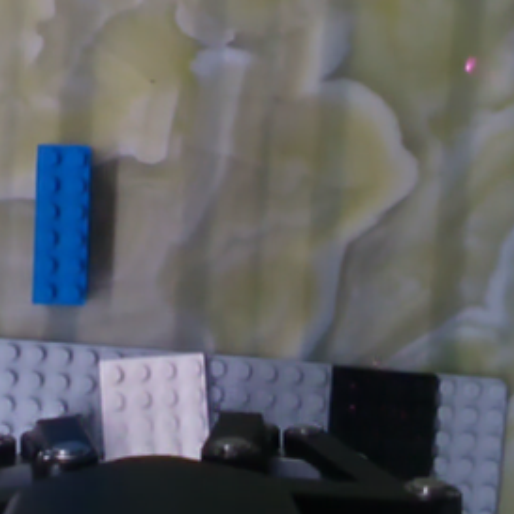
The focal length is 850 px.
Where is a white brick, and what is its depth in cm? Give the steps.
Pixel: (155, 407)
Edges: (100, 409), (207, 405)
Apparent span = √((207 - 100)² + (409 - 405)²) = 107 px
Real span ≈ 3.1 cm
Depth = focal length × real span / apparent span = 850 × 3.1 / 107 = 24.6 cm
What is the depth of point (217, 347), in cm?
26.4
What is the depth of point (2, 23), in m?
0.259
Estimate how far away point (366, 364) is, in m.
0.267
